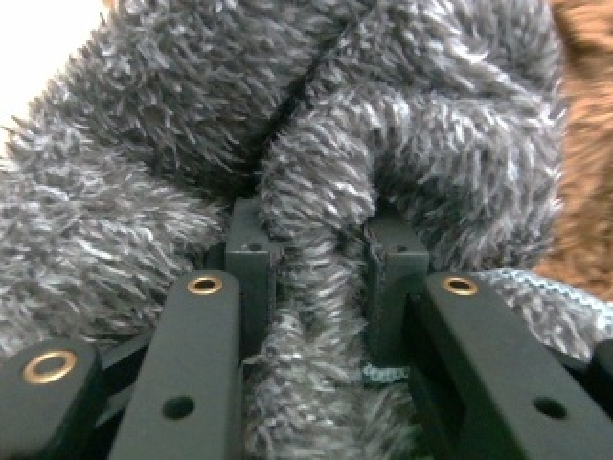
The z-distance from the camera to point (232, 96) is 0.098 m.
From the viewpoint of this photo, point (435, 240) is 0.101 m away.
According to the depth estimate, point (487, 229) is 0.096 m from the camera.
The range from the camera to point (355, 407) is 0.079 m.
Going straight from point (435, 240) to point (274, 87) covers 0.052 m.
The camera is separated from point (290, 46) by 0.091 m.
